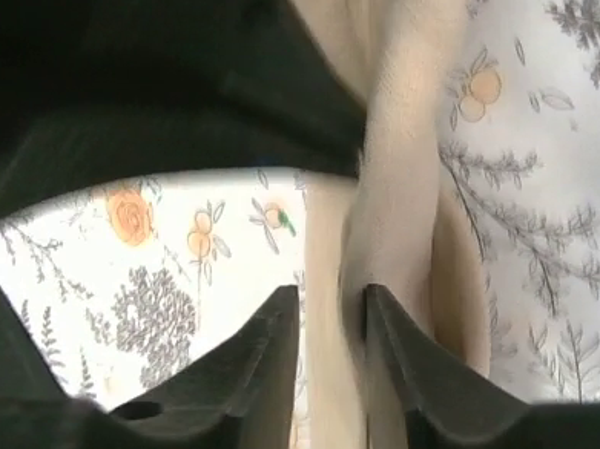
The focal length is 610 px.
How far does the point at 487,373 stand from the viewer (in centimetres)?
18.5

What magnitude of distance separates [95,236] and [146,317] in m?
0.047

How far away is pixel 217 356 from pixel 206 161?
0.037 metres

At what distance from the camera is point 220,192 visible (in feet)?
0.807

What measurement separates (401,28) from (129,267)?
0.191m

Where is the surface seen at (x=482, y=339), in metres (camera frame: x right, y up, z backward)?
(0.056, -0.035, -0.181)

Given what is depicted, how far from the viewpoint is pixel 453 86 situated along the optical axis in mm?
186

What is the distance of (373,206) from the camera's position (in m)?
0.150

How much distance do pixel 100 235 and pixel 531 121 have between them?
205 mm

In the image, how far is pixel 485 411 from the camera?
2.83 inches

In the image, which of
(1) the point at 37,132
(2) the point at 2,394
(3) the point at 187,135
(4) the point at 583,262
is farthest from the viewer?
(2) the point at 2,394

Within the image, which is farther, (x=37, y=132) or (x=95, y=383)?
(x=95, y=383)

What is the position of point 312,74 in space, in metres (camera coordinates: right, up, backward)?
(0.002, 0.029, -0.116)

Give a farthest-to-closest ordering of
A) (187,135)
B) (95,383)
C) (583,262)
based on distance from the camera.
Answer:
(95,383)
(583,262)
(187,135)

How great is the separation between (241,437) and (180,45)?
5.3 centimetres

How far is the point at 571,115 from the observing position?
168mm

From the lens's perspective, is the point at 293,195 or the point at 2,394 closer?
the point at 293,195

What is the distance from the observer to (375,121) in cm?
14.2

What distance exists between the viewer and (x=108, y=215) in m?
0.287

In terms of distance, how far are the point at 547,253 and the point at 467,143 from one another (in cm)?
4.2

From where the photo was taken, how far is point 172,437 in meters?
0.043

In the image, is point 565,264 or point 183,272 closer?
point 565,264

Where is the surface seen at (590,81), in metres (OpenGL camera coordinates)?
(0.081, 0.040, -0.164)
